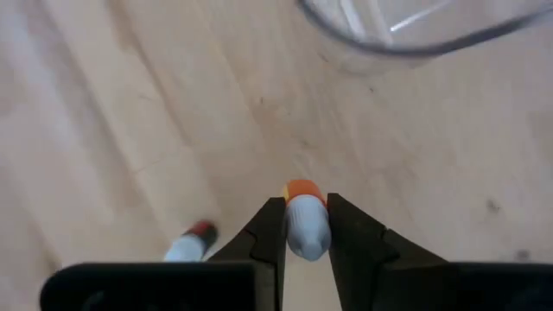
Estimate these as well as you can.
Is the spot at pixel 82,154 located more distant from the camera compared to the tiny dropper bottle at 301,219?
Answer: yes
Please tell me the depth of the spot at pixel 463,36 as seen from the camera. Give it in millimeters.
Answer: about 149 mm
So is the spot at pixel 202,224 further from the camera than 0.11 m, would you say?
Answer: yes
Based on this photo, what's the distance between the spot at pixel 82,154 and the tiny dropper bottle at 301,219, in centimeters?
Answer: about 18.2 cm
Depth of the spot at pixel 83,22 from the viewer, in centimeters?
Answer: about 18.3 cm
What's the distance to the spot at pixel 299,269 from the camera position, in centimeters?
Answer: about 18.1 cm
